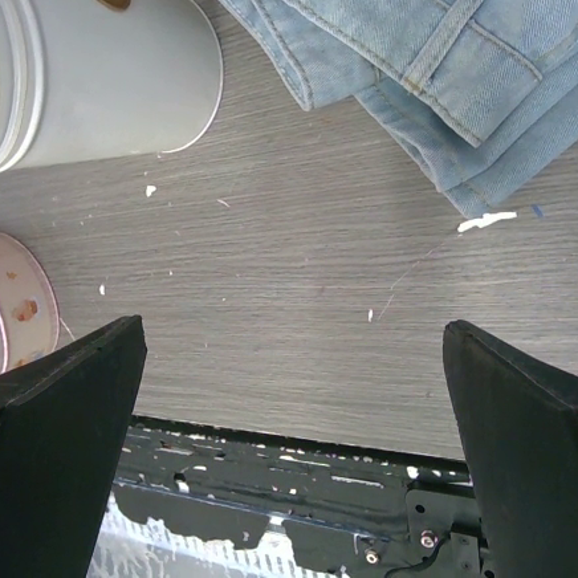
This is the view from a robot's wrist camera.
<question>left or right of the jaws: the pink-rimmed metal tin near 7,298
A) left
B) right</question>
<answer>A</answer>
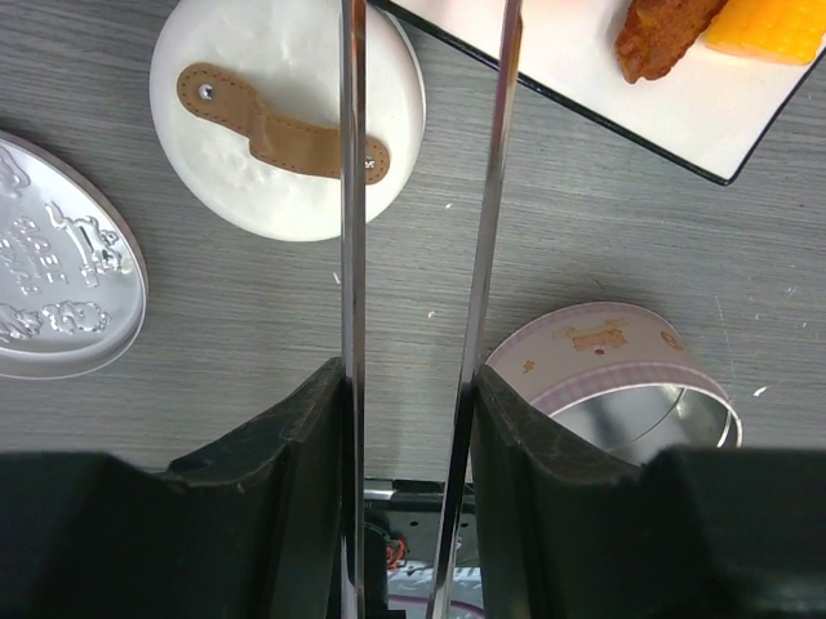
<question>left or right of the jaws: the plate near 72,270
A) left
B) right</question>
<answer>A</answer>
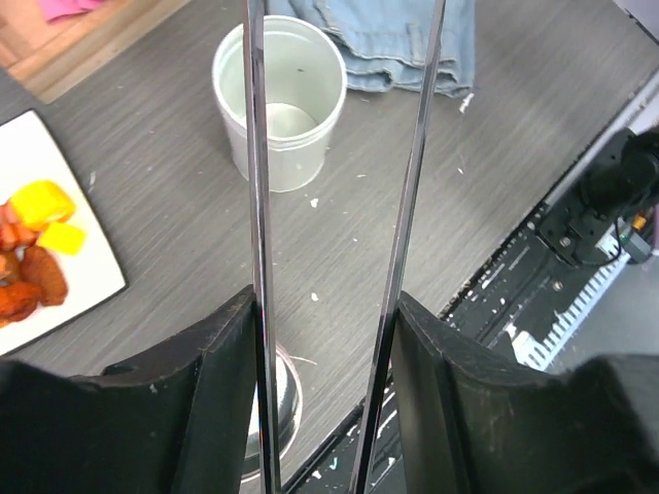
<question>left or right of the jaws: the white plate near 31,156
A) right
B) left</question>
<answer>B</answer>
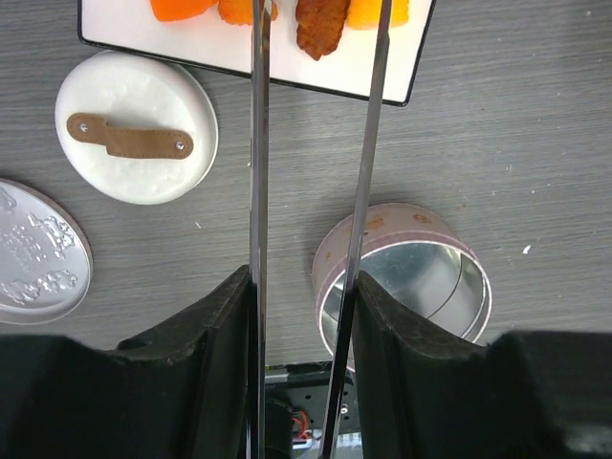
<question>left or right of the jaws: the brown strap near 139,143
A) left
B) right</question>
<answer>A</answer>
